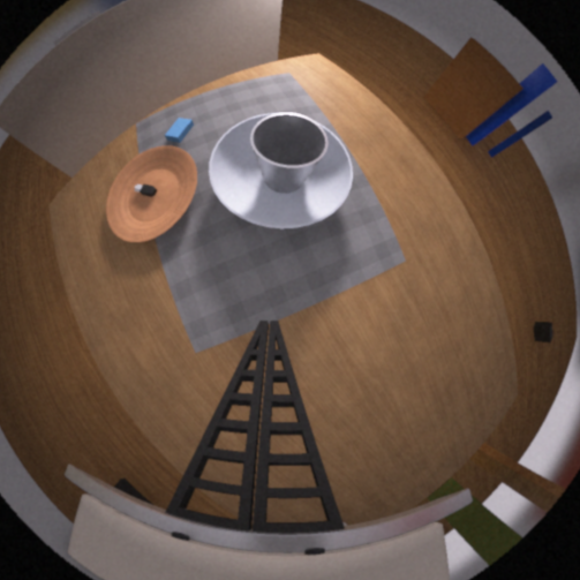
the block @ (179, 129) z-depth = 265 mm.
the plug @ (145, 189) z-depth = 258 mm.
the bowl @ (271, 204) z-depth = 288 mm.
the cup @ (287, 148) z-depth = 265 mm.
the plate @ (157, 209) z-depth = 272 mm.
